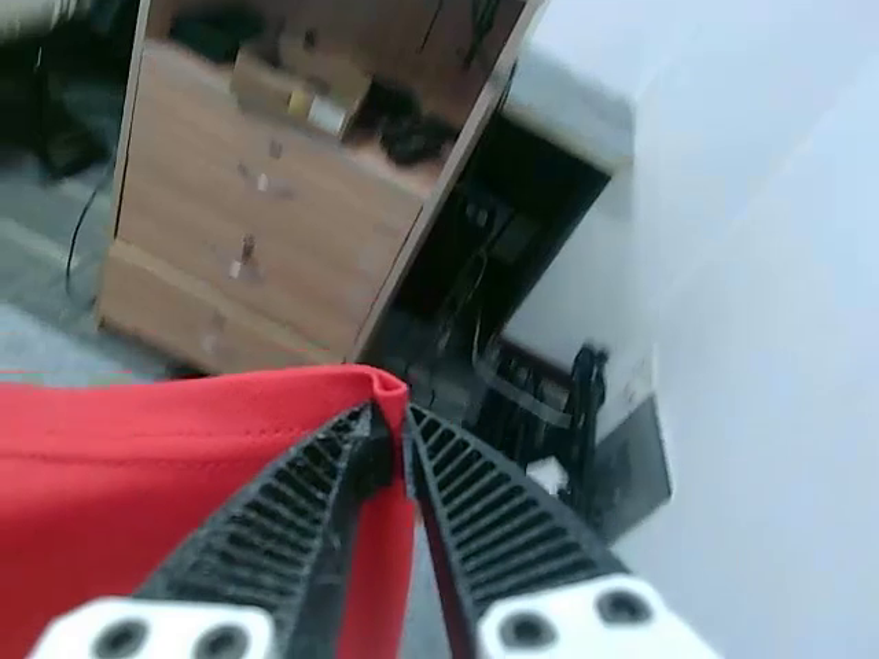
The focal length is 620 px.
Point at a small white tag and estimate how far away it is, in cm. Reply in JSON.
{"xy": [324, 116], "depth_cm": 89.4}
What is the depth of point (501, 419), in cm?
141.4
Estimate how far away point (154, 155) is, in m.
0.993
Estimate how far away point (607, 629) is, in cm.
7.2
